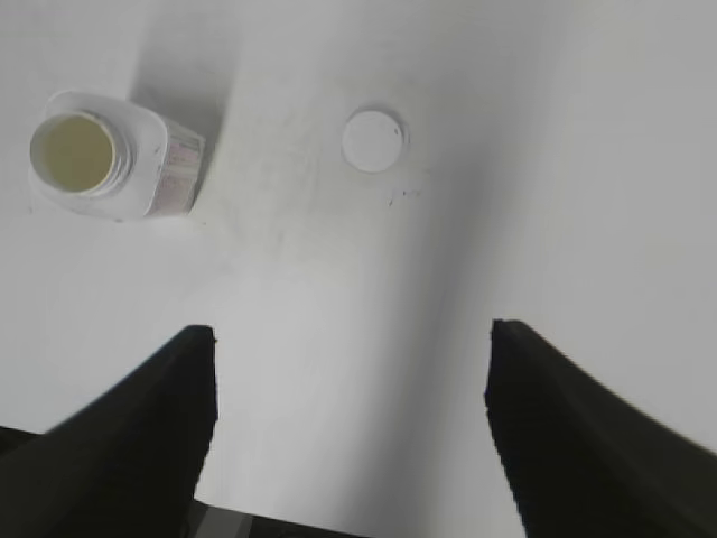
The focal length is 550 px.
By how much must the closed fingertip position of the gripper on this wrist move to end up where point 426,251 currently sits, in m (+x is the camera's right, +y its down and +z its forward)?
(0.044, -0.024, 0.238)

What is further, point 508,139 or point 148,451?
point 508,139

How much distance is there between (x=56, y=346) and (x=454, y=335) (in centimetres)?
25.8

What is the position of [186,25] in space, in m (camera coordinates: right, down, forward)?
(-0.108, -0.138, 0.342)

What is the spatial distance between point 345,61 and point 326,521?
30.3 centimetres

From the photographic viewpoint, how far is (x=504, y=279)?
362mm

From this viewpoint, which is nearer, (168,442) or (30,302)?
(168,442)

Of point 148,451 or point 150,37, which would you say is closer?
point 148,451

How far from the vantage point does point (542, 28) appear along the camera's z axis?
0.348 metres

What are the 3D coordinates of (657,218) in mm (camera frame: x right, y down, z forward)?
(193, -20, 361)

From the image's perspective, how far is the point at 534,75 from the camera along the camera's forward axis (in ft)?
1.149

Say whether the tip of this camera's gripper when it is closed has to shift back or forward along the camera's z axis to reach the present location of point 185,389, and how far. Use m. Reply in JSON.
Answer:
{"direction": "back", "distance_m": 0.021}

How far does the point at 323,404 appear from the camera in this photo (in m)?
0.366

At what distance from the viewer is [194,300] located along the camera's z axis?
35.7cm

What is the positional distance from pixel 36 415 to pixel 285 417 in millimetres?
161

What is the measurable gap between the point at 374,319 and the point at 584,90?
19.9 centimetres

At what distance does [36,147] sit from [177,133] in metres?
0.068

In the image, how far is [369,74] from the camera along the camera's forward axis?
34.7 centimetres

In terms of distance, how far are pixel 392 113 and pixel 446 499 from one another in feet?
0.851

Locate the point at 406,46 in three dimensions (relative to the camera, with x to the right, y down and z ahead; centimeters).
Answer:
(2.8, -12.7, 34.6)

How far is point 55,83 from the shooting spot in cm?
34.2

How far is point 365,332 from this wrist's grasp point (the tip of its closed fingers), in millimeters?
243

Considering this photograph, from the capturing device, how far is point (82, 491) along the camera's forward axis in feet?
0.211

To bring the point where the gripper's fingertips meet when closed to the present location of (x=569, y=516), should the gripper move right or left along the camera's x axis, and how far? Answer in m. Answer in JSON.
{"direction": "right", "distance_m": 0.033}

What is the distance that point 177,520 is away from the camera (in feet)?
0.322
